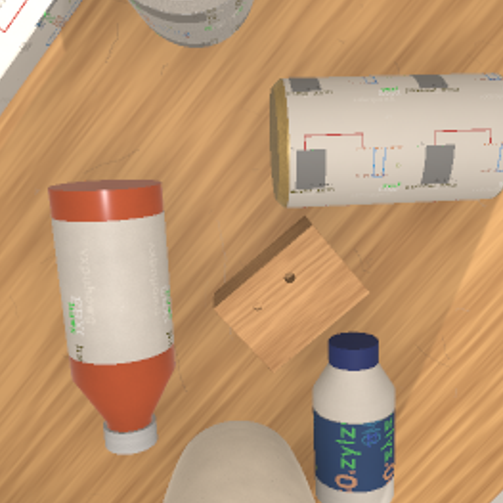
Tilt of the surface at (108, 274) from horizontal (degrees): 4
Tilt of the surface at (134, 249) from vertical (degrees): 57
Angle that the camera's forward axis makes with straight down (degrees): 12
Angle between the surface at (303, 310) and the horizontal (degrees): 0
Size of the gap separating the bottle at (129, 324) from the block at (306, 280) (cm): 2.3
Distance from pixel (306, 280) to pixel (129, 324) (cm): 9.9
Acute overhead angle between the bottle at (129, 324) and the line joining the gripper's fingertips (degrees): 89
